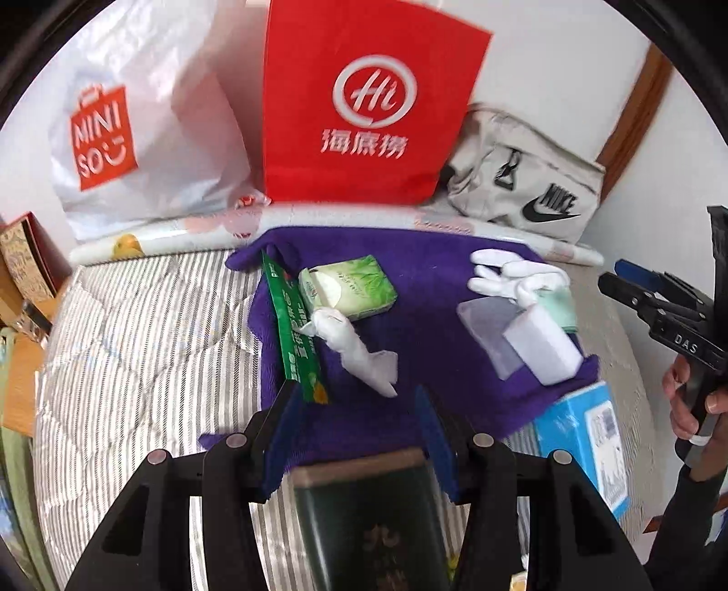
Query: How distant is the red paper bag seen at (x=364, y=100) from the dark green box seen at (x=373, y=513) (cm)?
Result: 34.3 cm
Query: How distant is the white glove seen at (x=359, y=350) from the purple towel seen at (x=432, y=290) (cm)?
Result: 13.0 cm
Query: How distant is the long green packet seen at (x=290, y=327) from the green tissue pack seen at (x=347, y=288) (cm)?
Result: 6.3 cm
Query: Tell me the distance from the viewpoint to the white glove. (Unit: cm)
Result: 19.7 cm
Query: So how long's the green tissue pack (cm)?
Result: 7.9 cm
Query: Is the red paper bag or is the dark green box the farther one from the camera?
Result: the red paper bag
Query: Say the depth of the purple towel. (Unit: cm)
Result: 28.8 cm
